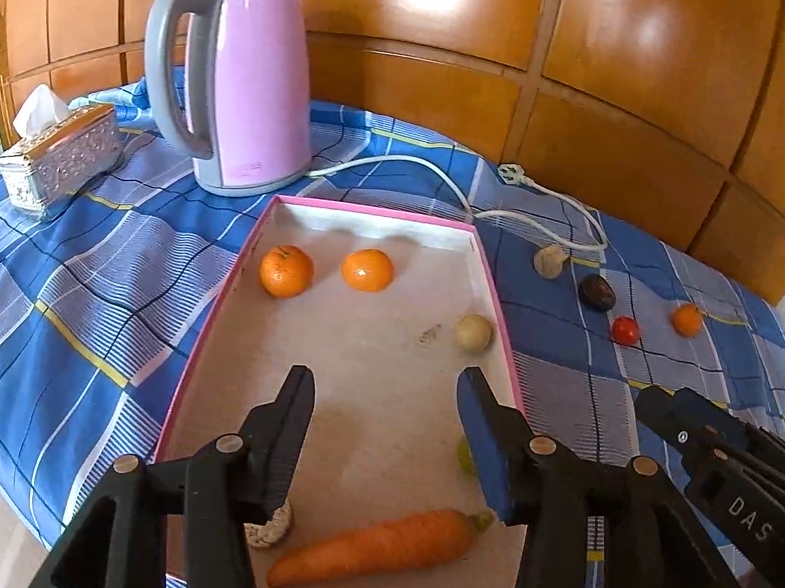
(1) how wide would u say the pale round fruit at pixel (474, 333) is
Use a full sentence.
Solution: Width-wise, the pale round fruit at pixel (474, 333) comes in at 2.8 cm.
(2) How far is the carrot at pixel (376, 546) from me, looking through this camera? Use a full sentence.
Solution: The carrot at pixel (376, 546) lies at roughly 12.7 cm from the camera.
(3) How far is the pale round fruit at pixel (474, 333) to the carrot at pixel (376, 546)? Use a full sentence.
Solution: The distance of the pale round fruit at pixel (474, 333) from the carrot at pixel (376, 546) is about 15.6 cm.
